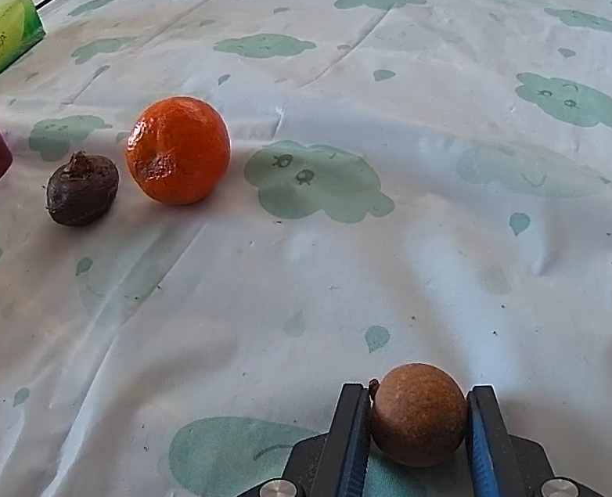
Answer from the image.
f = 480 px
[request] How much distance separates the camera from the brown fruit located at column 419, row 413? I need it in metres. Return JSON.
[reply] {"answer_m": 0.103}
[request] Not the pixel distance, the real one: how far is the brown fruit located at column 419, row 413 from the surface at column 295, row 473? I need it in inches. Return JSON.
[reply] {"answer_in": 1.3}
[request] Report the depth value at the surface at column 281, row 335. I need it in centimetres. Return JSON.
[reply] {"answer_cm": 14.7}
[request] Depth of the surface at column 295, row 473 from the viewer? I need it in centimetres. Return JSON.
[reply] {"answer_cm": 8.7}
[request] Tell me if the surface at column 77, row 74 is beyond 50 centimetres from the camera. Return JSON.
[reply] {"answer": false}
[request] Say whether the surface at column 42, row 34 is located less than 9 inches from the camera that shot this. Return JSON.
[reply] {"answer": false}
